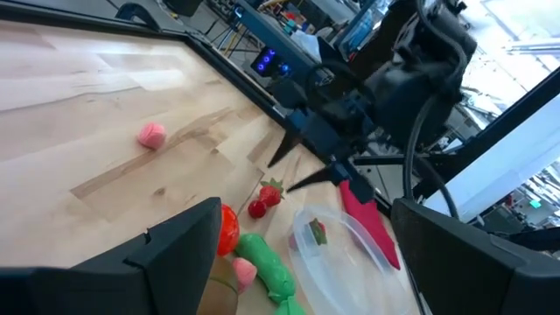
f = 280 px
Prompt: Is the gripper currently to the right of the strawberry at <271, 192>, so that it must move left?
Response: yes

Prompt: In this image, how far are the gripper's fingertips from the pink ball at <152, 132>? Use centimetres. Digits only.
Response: 31.4

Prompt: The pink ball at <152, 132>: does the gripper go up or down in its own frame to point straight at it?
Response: down

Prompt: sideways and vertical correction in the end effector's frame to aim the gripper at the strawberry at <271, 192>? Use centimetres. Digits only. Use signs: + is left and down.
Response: +2.8, +13.5

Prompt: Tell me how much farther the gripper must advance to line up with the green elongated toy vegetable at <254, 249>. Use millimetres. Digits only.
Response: 174

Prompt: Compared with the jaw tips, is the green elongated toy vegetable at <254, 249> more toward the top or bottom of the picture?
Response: bottom

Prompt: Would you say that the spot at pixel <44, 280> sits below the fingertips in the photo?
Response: yes

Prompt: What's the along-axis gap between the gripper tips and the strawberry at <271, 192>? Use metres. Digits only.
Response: 0.289

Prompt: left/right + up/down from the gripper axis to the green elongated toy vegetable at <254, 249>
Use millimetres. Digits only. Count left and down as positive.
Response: +43, +152

